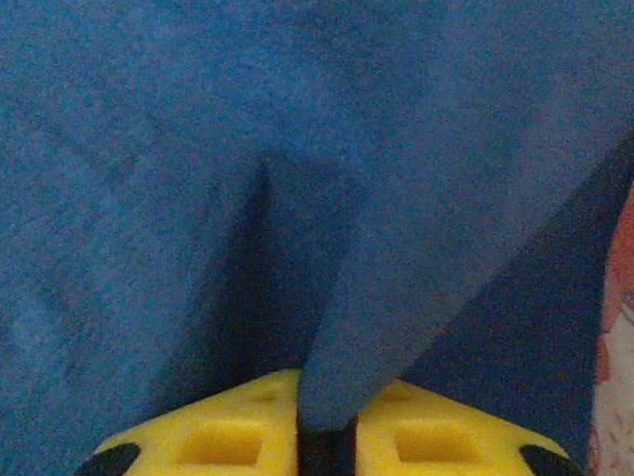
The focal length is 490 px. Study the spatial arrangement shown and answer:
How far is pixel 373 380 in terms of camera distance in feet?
0.233

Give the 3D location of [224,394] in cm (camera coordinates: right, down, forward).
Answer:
(-1.5, 2.5, 8.1)

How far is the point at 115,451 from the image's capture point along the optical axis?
0.212 feet

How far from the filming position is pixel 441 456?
0.074 meters

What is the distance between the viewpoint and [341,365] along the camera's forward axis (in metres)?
0.070

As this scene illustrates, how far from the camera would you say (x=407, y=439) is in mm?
71

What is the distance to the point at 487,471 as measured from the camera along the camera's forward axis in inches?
2.35

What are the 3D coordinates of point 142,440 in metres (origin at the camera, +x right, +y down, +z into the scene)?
(-0.023, 0.027, 0.067)

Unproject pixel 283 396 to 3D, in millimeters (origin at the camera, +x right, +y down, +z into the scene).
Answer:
(-5, 25, 80)

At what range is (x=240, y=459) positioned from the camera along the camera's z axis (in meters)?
0.073

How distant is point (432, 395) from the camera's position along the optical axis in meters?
0.080

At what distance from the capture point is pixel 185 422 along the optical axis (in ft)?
0.235
